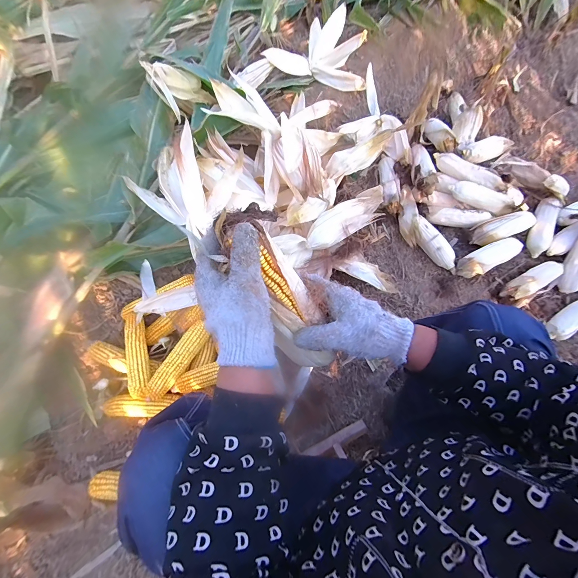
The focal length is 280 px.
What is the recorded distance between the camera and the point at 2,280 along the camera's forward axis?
66.0 cm

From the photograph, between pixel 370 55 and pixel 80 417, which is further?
pixel 370 55

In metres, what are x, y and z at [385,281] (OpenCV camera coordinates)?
(0.279, -0.023, 0.812)

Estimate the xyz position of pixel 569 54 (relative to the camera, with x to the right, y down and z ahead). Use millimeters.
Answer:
(1217, -1019, 1219)

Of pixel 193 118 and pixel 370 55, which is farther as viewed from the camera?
pixel 370 55

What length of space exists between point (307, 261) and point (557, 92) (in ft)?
4.641

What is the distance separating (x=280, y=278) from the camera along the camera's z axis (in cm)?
31.8

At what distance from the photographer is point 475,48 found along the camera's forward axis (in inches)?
45.75

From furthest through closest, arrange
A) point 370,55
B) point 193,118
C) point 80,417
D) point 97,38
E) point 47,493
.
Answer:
point 370,55, point 97,38, point 193,118, point 80,417, point 47,493

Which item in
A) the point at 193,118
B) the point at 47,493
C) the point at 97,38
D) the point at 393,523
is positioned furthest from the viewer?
the point at 97,38

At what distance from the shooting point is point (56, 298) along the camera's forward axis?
2.261 ft

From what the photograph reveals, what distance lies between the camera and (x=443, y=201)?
942 millimetres

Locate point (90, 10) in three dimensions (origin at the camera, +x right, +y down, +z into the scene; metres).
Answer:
(-0.774, -1.084, 1.093)

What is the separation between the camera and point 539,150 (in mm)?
1080

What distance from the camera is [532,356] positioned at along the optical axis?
32.6cm

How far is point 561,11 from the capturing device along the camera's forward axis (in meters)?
1.202

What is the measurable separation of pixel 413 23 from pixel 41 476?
1.900 m

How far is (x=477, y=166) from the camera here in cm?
91.5

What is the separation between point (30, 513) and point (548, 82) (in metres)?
2.284

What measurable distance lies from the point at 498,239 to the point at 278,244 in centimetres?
72.9

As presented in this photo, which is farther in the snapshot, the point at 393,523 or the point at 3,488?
the point at 3,488

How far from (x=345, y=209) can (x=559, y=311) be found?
0.750m

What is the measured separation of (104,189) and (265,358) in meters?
0.770
